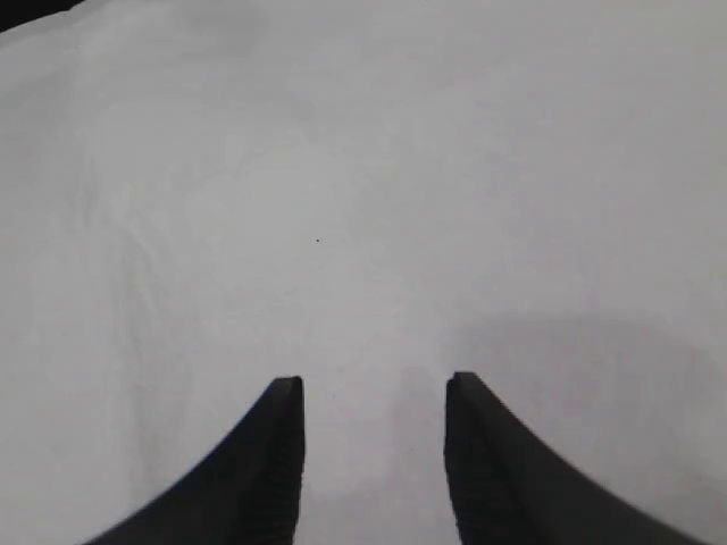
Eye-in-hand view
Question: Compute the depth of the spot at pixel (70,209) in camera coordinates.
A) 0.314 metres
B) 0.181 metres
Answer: A

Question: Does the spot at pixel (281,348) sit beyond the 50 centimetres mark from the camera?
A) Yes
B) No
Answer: B

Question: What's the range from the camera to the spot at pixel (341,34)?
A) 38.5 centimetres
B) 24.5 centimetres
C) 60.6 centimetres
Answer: A

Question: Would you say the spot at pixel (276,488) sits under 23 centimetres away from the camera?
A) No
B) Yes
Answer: B

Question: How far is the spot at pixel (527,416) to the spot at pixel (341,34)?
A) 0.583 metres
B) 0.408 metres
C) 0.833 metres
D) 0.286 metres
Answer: D

